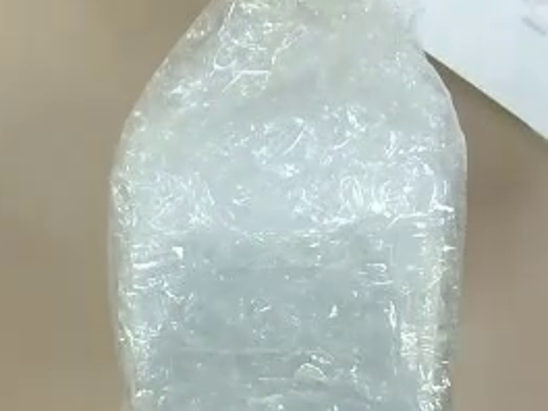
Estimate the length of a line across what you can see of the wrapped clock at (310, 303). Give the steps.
Actual size ≈ 5.4 cm
Edge pixels: (115, 303), (455, 303)
Size in the image = 455 - 115 = 340 px
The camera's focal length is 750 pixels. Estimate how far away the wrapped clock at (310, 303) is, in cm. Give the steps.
Distance = focal length · actual size / size in the image = 750 · 5.4 / 340 = 11.9 cm
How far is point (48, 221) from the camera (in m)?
0.320
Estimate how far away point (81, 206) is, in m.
0.316
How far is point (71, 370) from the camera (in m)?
0.354
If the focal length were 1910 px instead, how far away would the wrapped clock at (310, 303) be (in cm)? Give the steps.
Distance = focal length · actual size / size in the image = 1910 · 5.4 / 340 = 30.3 cm
